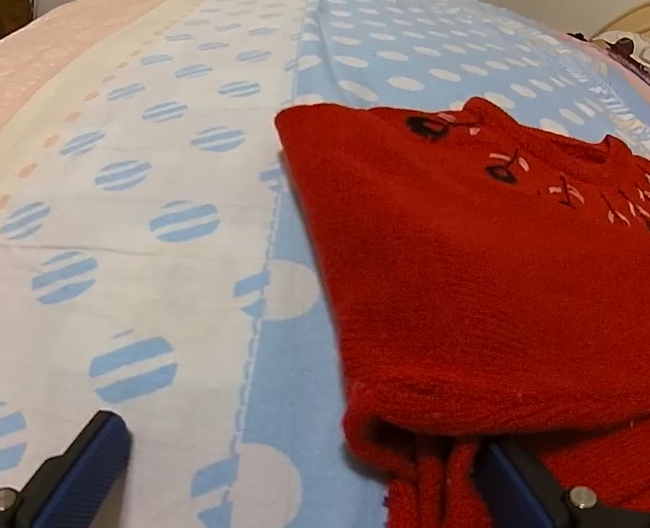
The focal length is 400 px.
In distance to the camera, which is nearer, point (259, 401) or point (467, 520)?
point (467, 520)

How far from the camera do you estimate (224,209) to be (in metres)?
0.172

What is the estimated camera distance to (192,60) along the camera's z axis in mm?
299

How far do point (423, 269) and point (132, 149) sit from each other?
0.175m

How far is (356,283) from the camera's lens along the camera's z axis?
4.81 inches

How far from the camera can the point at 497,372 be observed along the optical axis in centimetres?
9.7

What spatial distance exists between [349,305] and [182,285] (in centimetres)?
6.4

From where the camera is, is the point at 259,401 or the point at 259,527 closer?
the point at 259,527

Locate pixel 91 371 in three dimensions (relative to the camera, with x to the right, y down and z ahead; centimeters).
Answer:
(-7.6, 3.4, 11.0)

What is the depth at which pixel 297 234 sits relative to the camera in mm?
166

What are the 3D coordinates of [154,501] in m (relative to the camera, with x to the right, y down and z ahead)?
(-0.045, 0.064, 0.086)

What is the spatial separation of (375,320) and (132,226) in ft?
0.374

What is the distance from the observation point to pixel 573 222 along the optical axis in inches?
7.09

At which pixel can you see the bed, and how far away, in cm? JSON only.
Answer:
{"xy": [105, 246], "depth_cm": 15.0}

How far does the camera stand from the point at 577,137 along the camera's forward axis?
11.45 inches

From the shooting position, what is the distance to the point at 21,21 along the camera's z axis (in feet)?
4.285

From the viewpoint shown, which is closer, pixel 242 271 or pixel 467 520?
pixel 467 520

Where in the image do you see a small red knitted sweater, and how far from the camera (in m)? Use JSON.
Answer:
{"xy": [527, 280], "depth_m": 0.123}

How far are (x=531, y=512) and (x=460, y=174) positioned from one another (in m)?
0.168
